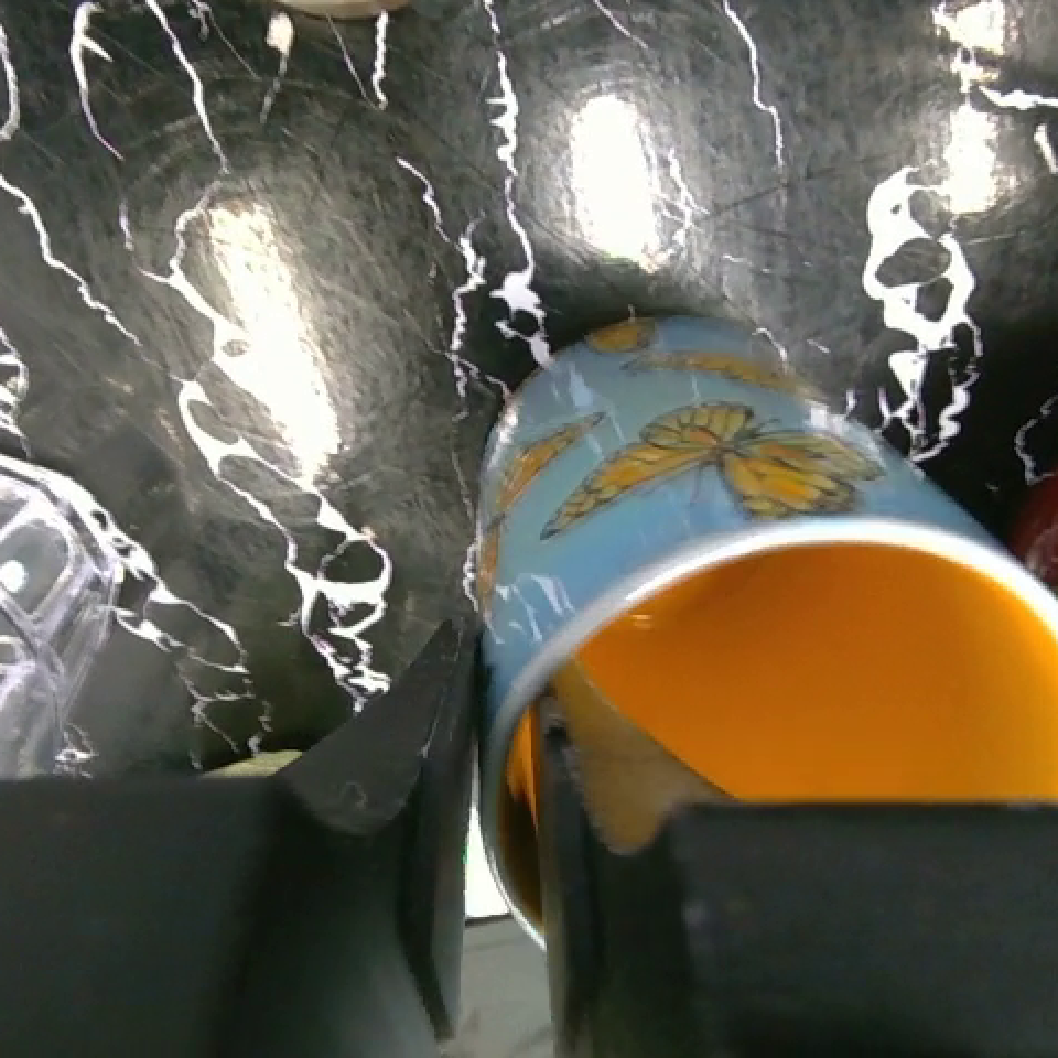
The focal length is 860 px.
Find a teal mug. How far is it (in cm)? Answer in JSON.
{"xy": [713, 552], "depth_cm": 9.9}
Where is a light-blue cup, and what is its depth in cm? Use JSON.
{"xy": [668, 452], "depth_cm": 12.4}
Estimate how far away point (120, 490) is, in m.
0.212
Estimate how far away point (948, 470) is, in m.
0.223
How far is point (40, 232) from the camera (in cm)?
18.5
